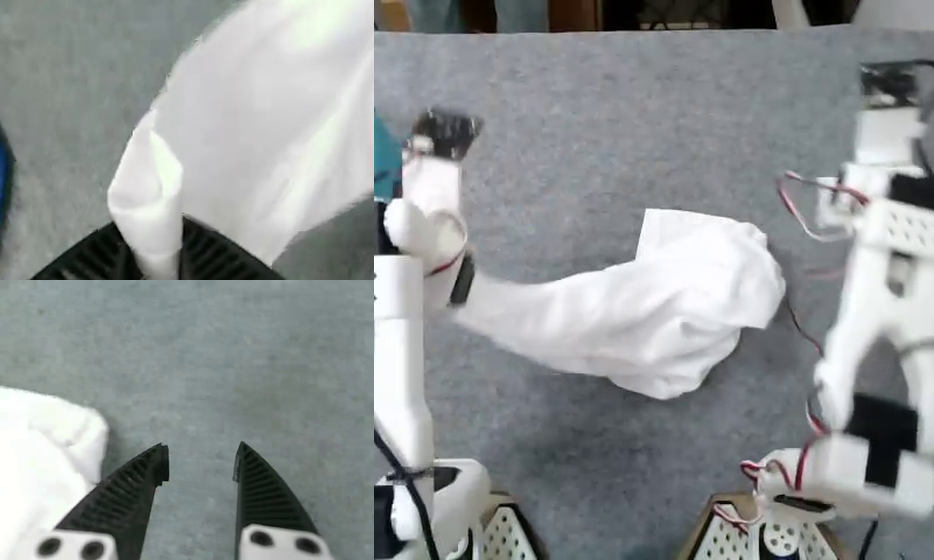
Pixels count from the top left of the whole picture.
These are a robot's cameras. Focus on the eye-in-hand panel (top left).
The point at (151, 232) and the point at (75, 200): which of them is farther from the lens?

the point at (75, 200)

Which one is farther, camera-wise: the point at (141, 246) or the point at (4, 46)?

the point at (4, 46)

What's the depth of the point at (326, 238) in this frame in cm?

25.5 centimeters

Camera-to-point at (329, 252) range in cm?

25.8 centimeters

The point at (329, 252) from the point at (75, 200), distance in cm?

13.3 centimeters

depth of the point at (155, 17)
In cm, please.

22.5 centimeters

What distance separates the point at (141, 246) from the point at (155, 17) in cm?

13.8 centimeters

